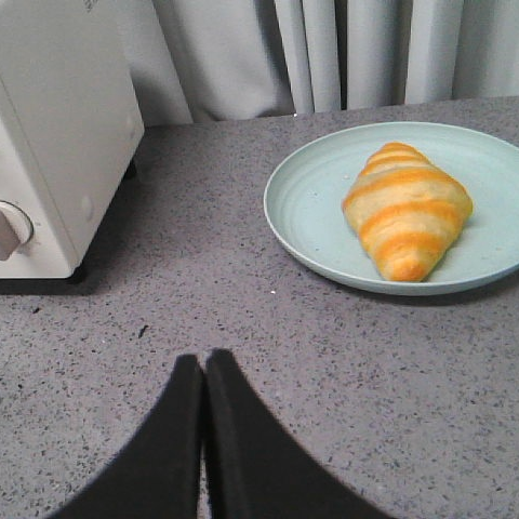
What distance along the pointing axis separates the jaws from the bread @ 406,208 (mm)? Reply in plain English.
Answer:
Projected onto the approach axis, the distance from the fingertips to the bread @ 406,208 comes to 231 mm.
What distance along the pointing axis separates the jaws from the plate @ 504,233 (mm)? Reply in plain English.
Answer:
Projected onto the approach axis, the distance from the fingertips to the plate @ 504,233 comes to 245 mm.
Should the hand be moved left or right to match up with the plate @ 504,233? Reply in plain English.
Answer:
To center on the plate @ 504,233, the arm must translate right.
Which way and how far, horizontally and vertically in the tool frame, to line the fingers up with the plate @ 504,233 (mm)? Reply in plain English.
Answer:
The sideways and vertical offset from the gripper's axis to the plate @ 504,233 is 206 mm right and 48 mm down.
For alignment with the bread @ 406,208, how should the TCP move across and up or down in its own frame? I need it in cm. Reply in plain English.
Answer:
Aligning the claw with the bread @ 406,208 in the gripper's own frame takes 13.1 cm right and 2.6 cm down.
